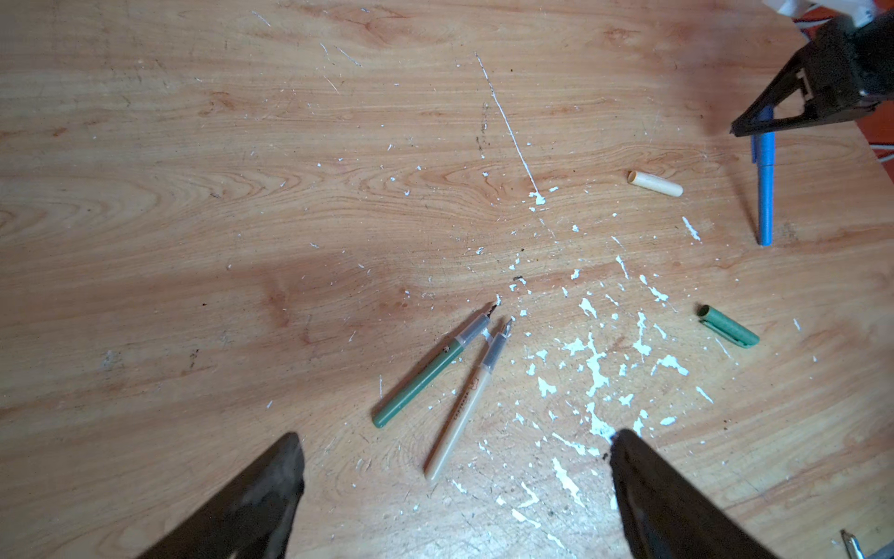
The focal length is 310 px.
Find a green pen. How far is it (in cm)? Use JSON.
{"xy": [425, 378], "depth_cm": 23.3}
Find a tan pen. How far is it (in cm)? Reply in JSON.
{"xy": [464, 411], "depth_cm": 23.1}
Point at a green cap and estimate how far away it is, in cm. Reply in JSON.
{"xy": [728, 326], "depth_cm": 29.6}
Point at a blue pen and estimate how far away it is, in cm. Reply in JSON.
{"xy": [765, 194], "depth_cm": 33.7}
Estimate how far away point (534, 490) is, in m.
0.23
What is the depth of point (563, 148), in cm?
33.5
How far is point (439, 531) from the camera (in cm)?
21.3
